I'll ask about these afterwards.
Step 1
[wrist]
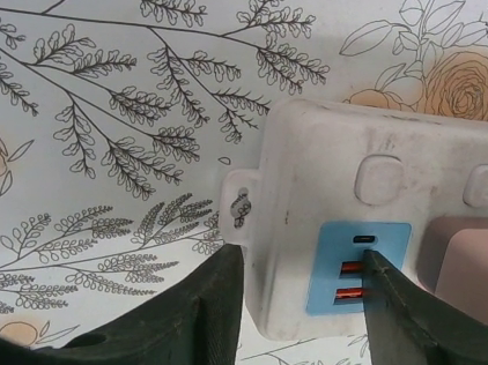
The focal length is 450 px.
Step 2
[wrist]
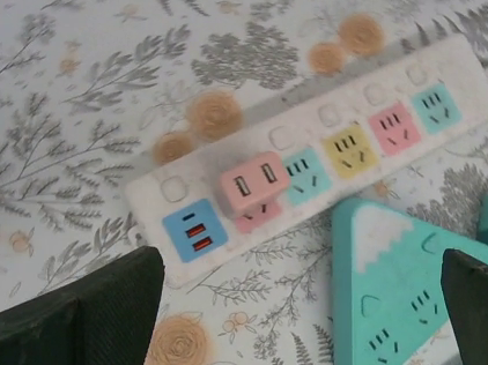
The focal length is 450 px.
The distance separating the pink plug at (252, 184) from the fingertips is 12.8 centimeters.
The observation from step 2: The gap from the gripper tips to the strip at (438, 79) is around 27.1 centimeters.
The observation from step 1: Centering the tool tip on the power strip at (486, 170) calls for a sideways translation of 6.1 centimeters to the right.
